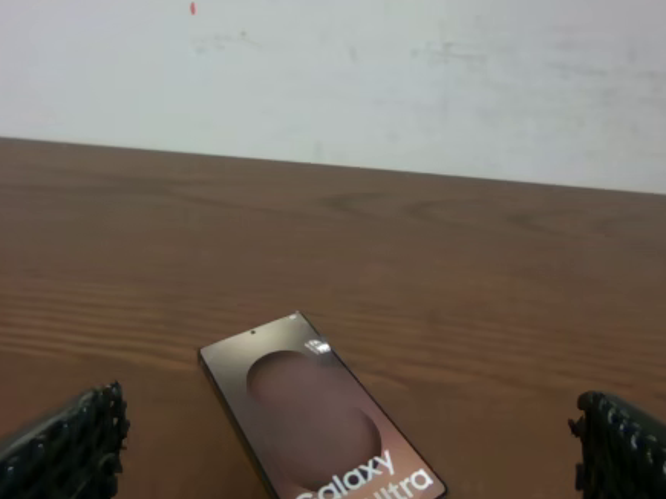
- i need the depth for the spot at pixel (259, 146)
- 608 millimeters.
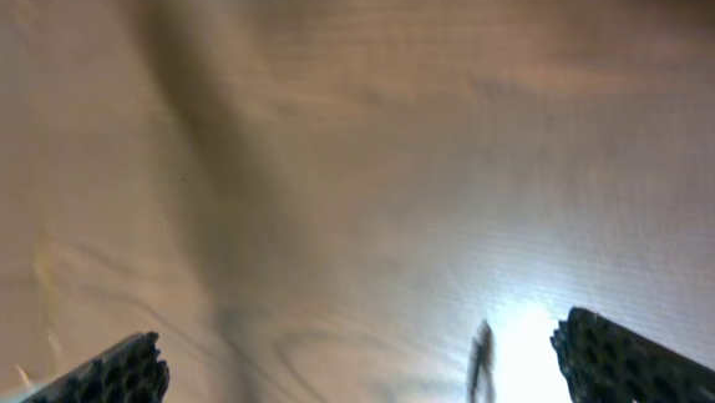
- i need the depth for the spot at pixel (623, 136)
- 209 millimeters.
